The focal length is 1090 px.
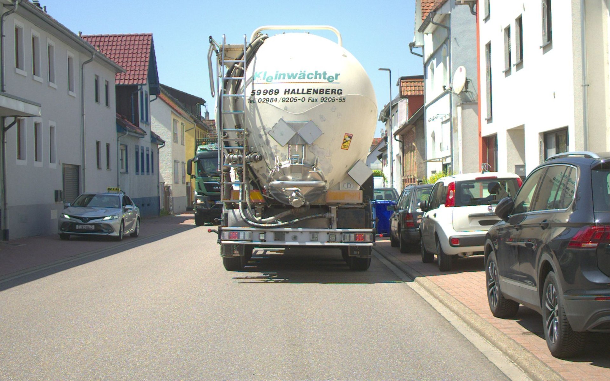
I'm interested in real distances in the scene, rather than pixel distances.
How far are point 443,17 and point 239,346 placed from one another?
29721 mm

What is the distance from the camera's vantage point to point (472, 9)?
124 ft

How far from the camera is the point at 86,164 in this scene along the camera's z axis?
4106 centimetres

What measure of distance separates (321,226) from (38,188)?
18722mm

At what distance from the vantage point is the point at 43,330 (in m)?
11.2

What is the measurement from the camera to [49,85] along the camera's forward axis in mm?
34483

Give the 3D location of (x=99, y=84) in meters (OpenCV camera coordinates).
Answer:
(-8.03, -4.02, 43.05)

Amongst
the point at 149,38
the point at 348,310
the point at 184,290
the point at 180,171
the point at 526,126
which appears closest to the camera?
the point at 348,310

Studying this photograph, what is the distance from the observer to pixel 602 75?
20286 millimetres

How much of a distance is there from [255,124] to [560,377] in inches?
341

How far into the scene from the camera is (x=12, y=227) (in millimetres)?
30085

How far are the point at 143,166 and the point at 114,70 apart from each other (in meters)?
8.74

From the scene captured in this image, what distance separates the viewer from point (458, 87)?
126 ft

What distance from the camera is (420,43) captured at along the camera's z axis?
4676 centimetres

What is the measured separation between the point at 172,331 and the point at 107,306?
2831 mm

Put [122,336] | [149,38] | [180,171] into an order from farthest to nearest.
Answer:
[180,171] → [149,38] → [122,336]

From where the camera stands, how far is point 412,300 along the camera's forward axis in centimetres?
1382

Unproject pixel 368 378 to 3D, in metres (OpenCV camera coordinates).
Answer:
(0.50, 1.45, 8.27)

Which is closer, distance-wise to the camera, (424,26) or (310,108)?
(310,108)

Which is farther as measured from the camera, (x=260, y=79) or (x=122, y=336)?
(x=260, y=79)

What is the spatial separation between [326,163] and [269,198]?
3.69 feet

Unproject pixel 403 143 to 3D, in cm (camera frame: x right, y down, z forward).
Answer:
(638, -275, 6892)

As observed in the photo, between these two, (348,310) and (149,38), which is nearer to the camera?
(348,310)
